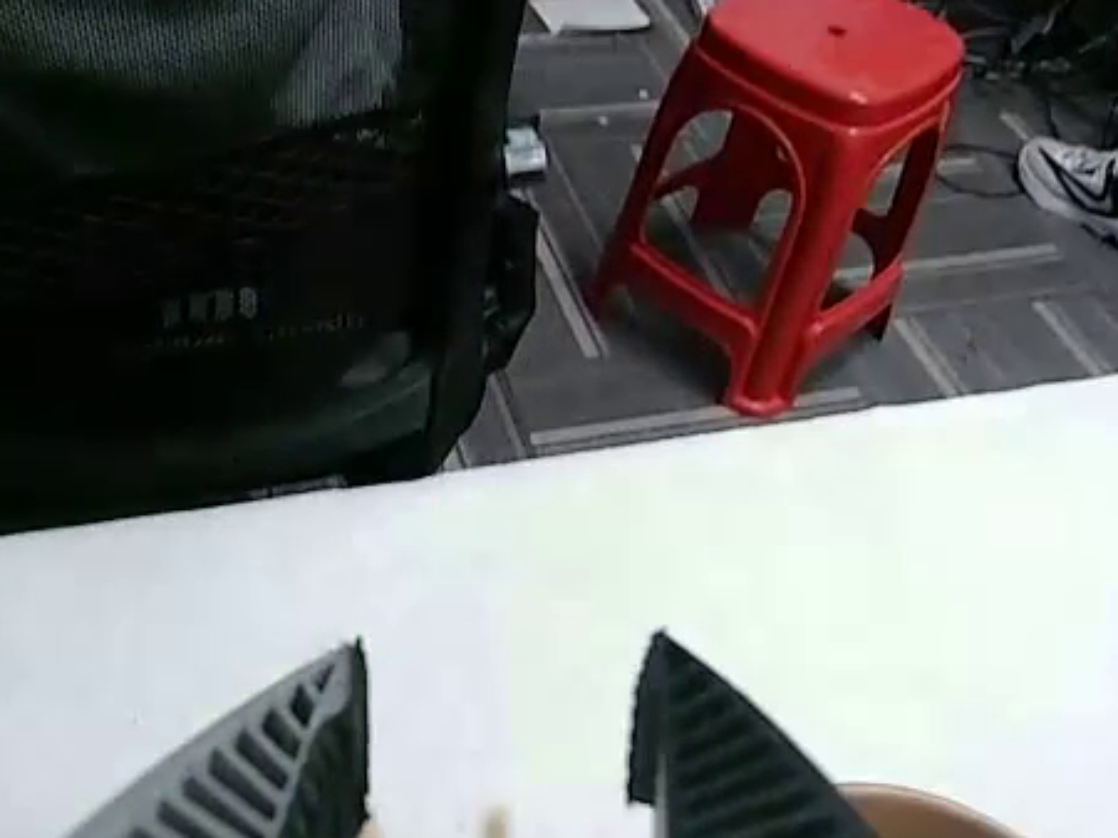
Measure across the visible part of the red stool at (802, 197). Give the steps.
Real size ≈ 37.7 cm
Opposite edges: (647, 139), (905, 236)
Apparent size = √((905 − 647)² + (236 − 139)²) = 276 px
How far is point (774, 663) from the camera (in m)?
0.379
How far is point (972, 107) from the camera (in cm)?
200.0
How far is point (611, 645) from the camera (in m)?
0.376
